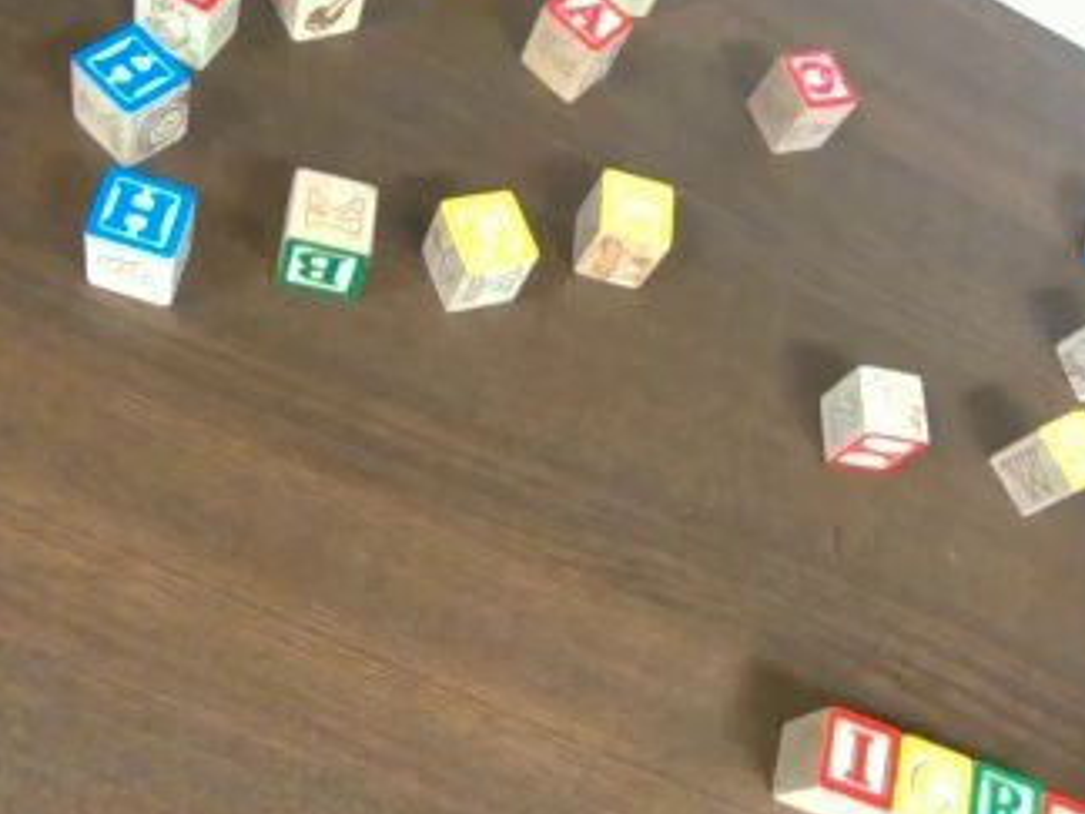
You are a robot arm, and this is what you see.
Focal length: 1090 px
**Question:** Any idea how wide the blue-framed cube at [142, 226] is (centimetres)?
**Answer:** 3.4

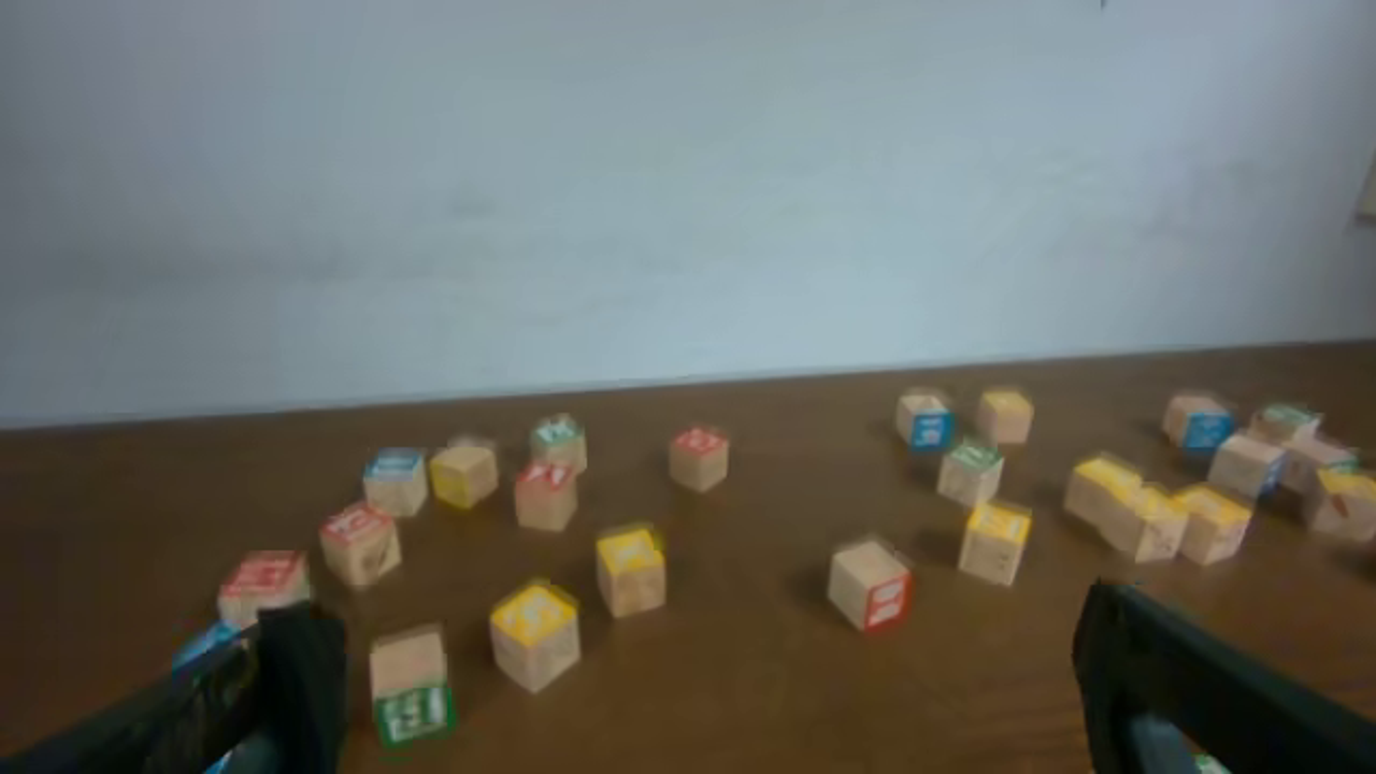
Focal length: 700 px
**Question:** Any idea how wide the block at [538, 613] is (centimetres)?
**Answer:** 4.7

